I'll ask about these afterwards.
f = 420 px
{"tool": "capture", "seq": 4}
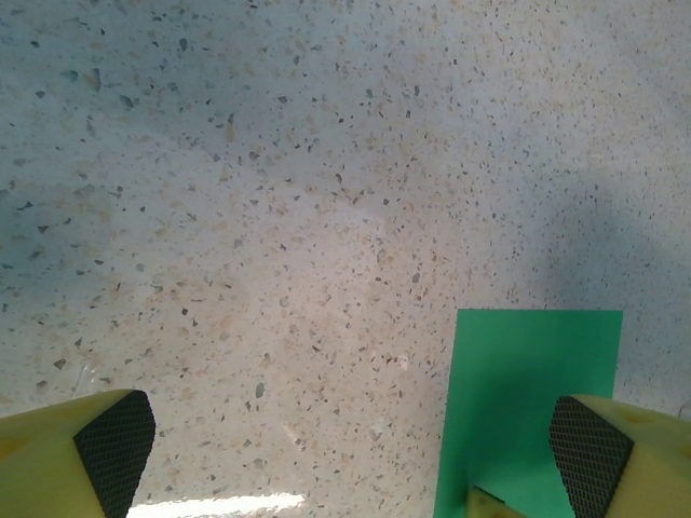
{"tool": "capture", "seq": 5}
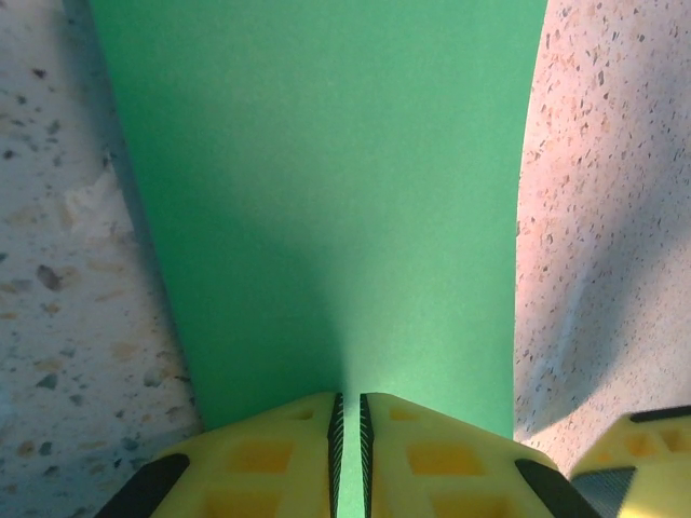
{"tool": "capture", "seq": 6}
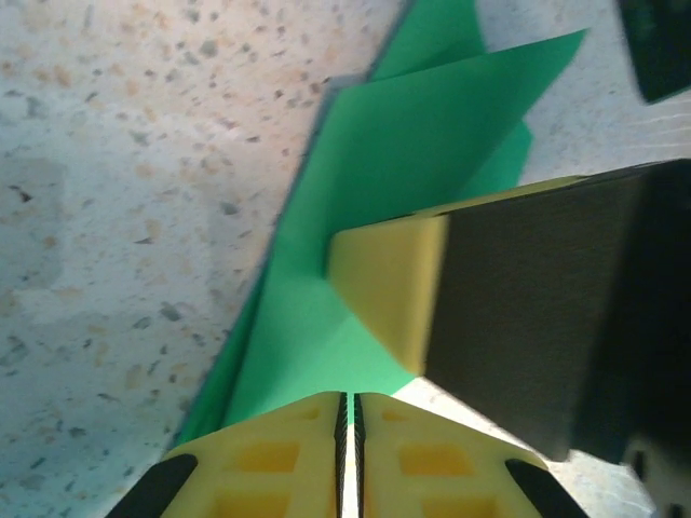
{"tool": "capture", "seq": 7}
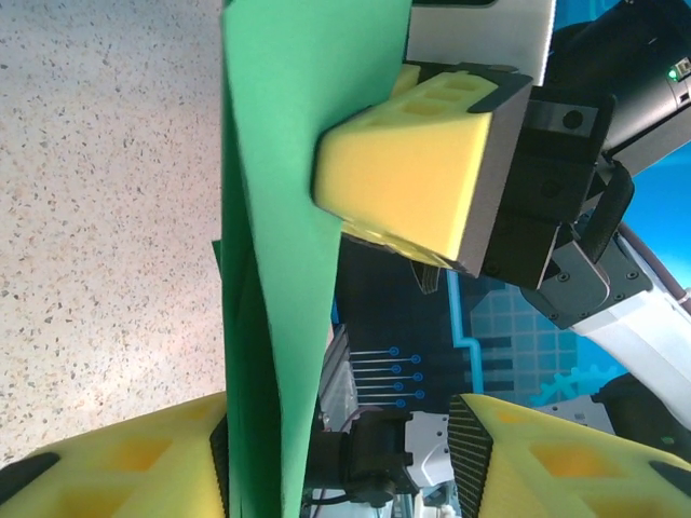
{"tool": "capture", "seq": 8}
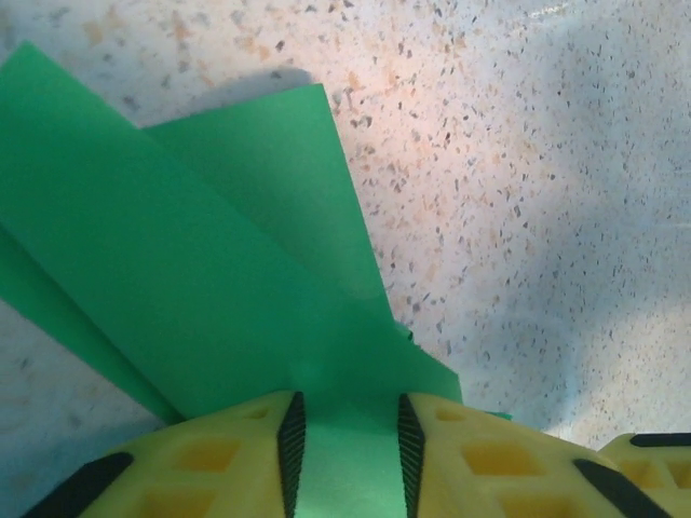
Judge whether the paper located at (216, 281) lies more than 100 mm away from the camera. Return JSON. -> {"value": false}
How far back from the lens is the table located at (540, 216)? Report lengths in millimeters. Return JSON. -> {"value_mm": 159}
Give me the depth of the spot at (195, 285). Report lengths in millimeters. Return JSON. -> {"value_mm": 79}
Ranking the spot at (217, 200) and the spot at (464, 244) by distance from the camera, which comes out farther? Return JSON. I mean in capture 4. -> {"value": "spot at (464, 244)"}
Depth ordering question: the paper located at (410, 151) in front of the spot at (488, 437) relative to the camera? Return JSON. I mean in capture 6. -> {"value": false}
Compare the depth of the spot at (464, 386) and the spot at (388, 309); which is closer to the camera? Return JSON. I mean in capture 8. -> {"value": "spot at (388, 309)"}
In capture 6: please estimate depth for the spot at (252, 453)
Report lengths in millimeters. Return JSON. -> {"value_mm": 68}
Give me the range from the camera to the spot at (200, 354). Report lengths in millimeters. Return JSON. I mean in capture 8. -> {"value_mm": 81}
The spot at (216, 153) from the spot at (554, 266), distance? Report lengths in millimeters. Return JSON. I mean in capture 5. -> {"value_mm": 124}
